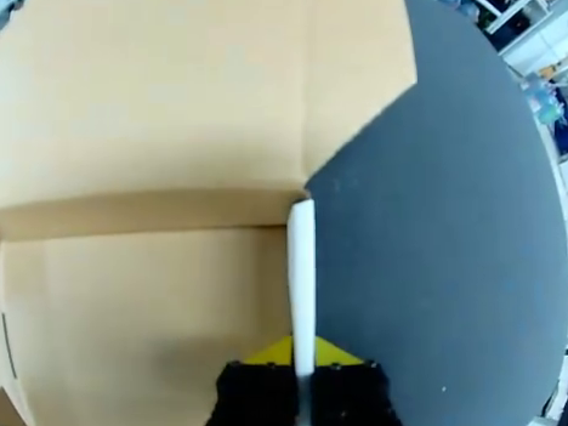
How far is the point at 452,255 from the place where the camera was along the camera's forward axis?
0.440 feet

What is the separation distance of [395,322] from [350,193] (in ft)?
0.240

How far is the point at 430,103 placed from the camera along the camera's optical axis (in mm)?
167

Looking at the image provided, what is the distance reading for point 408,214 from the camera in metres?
0.135

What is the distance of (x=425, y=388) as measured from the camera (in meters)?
0.109

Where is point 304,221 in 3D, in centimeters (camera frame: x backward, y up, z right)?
(-7.7, -0.3, 0.6)

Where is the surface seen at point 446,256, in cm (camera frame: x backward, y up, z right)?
(-13.3, -2.5, 10.0)

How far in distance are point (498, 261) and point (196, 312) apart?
21.1 cm

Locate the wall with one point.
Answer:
[300, 279]

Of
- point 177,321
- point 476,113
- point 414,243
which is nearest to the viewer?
point 177,321

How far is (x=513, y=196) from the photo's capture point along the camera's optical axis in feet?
0.548

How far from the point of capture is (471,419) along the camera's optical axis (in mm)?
106

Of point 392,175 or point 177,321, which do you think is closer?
point 177,321

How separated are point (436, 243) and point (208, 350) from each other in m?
0.141

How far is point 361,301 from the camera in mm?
117

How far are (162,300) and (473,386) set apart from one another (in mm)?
215

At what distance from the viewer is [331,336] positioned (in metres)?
0.109

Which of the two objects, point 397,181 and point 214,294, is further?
point 397,181
